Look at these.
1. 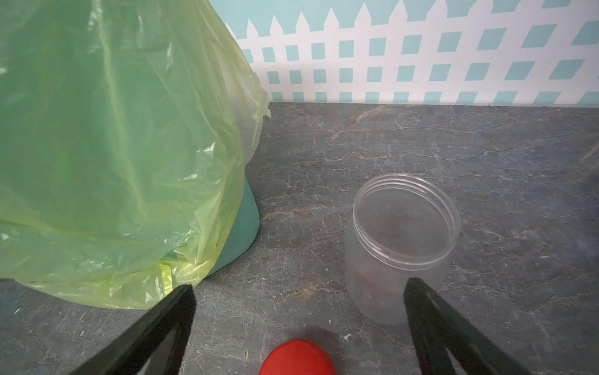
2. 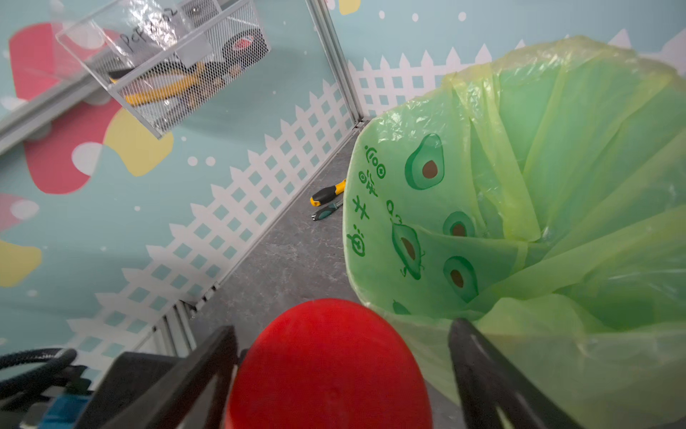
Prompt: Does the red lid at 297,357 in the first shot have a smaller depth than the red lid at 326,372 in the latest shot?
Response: no

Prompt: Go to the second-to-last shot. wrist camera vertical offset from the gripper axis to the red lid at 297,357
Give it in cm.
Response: down by 11.4 cm

